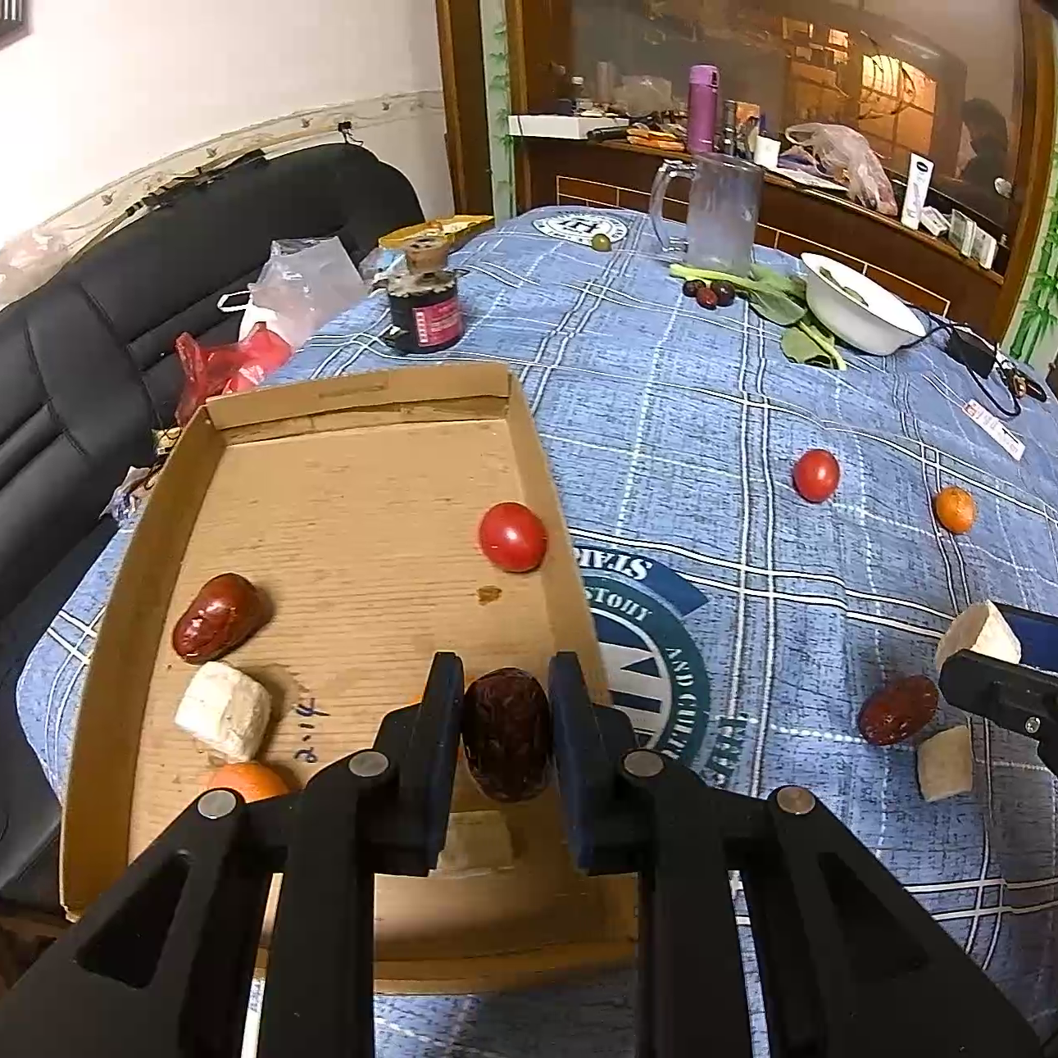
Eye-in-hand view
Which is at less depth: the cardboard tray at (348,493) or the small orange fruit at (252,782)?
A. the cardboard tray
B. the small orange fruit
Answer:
B. the small orange fruit
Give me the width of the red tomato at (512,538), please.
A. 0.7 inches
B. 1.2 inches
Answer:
B. 1.2 inches
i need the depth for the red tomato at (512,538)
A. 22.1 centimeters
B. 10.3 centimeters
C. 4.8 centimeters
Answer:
A. 22.1 centimeters
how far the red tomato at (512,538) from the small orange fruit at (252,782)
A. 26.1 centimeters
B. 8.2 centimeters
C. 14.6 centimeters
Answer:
C. 14.6 centimeters
